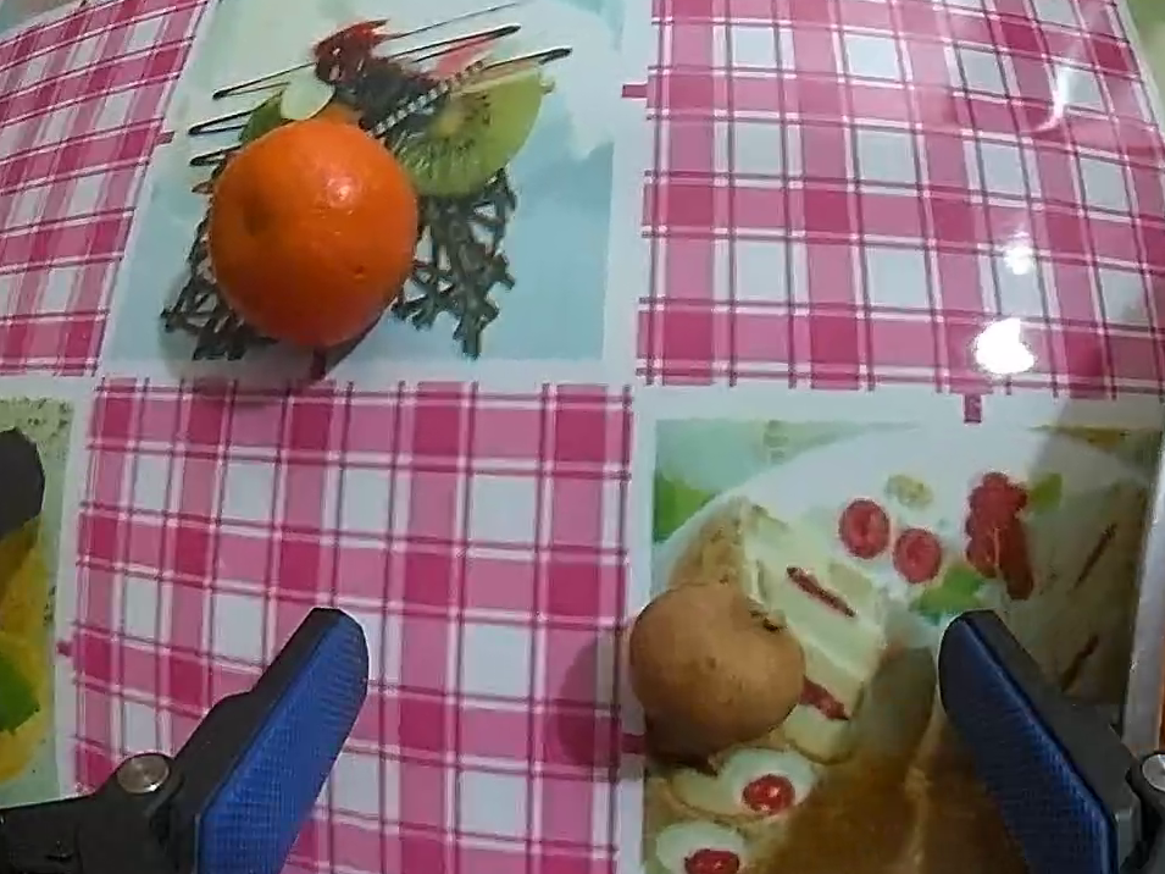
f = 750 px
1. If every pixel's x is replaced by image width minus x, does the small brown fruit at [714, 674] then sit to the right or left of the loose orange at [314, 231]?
left
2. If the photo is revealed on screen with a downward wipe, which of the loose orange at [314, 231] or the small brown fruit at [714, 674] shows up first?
the loose orange
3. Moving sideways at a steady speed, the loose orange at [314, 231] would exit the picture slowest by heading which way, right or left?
right
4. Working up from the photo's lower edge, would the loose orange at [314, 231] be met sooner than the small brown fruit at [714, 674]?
no
